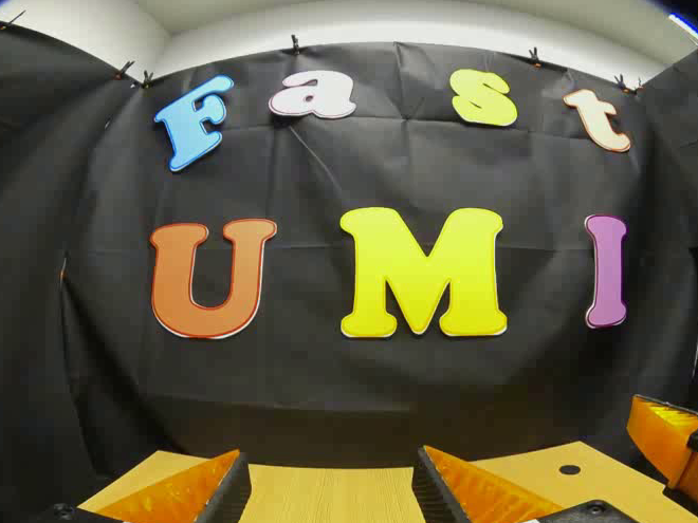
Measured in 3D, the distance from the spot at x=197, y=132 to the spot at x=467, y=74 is 85.8 centimetres.
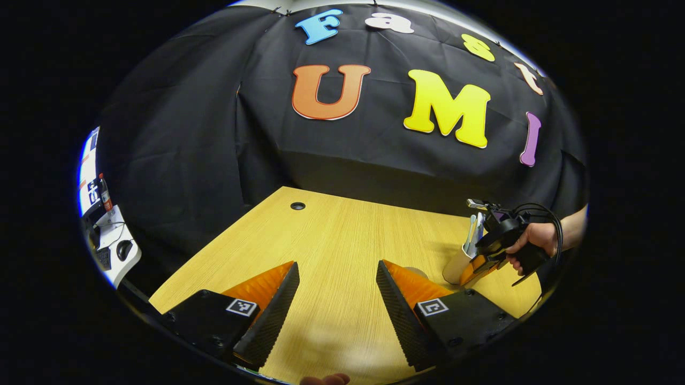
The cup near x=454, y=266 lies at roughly 34.8 centimetres from the camera.
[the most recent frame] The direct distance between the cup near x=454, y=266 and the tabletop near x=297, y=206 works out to 57.2 centimetres.
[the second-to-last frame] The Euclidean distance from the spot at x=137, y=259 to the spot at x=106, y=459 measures 60.5 centimetres.
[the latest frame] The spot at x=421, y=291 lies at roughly 8.8 centimetres from the camera.
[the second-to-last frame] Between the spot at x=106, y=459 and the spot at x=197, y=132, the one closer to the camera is the spot at x=106, y=459.
